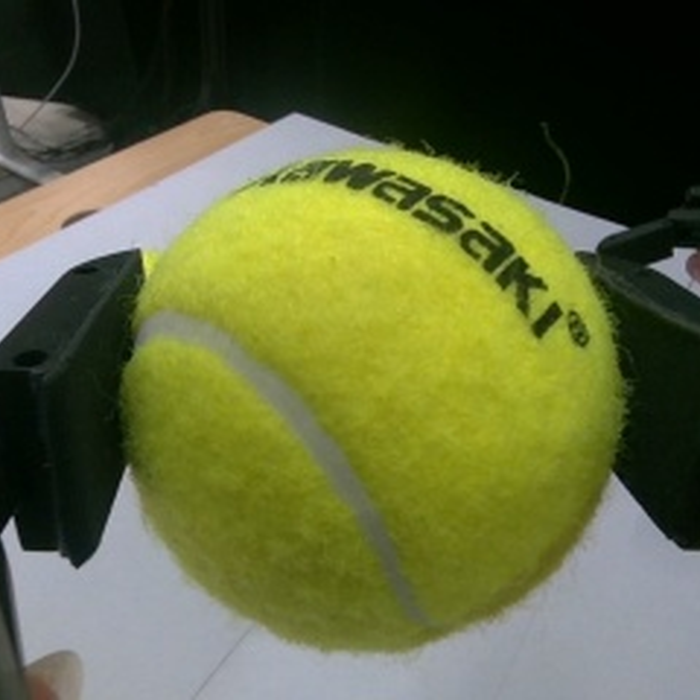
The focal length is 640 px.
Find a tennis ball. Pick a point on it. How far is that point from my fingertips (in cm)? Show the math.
Where the fingertips would meet: pixel (342, 322), depth ≈ 10.8 cm
Tennis ball: pixel (371, 386), depth ≈ 5.5 cm
Ahead = object depth − fingertip depth = 5.5 − 10.8 = -5.3 cm
Right of the fingertips ≈ 0.0 cm
Down from the fingertips ≈ 0.8 cm
Distance = √(ahead² + right² + down²) = √((-5.3)² + 0.0² + 0.8²) = 5.4 cm
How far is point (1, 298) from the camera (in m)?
0.400
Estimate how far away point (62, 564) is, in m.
0.270
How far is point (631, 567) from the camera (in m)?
0.285
